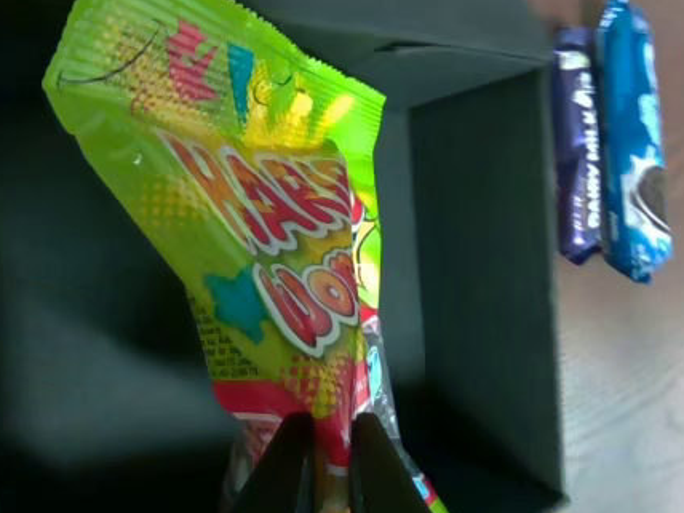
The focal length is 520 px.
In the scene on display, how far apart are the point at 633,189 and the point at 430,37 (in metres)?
0.237

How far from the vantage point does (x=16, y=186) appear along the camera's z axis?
0.163 m

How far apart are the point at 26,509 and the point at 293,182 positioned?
0.154 metres

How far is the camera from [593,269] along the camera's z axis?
14.83 inches

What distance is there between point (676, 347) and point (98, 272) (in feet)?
1.580

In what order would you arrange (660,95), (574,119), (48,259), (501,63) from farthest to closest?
(660,95)
(574,119)
(501,63)
(48,259)

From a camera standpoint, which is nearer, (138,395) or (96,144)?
(96,144)

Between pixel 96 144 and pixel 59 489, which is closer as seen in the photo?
pixel 96 144

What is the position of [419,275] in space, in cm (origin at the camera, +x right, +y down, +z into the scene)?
(3.9, 1.0, 26.7)

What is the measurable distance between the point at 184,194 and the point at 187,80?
22mm

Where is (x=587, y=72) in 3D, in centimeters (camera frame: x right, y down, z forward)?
(14.8, -11.1, 31.6)

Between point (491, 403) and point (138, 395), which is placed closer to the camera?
point (138, 395)

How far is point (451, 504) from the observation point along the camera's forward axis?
0.215m

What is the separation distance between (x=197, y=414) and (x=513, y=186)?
0.518 ft

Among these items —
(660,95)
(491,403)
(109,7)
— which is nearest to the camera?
(109,7)

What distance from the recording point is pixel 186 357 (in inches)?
7.88

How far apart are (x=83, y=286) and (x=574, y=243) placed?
283mm

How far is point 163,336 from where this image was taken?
19.4 centimetres

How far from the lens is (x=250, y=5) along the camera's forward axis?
0.126m

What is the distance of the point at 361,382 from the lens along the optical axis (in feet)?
0.300

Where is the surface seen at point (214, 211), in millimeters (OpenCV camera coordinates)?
(-22, -8, 90)

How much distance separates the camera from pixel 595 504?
15.41 inches

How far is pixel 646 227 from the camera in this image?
33.9 cm
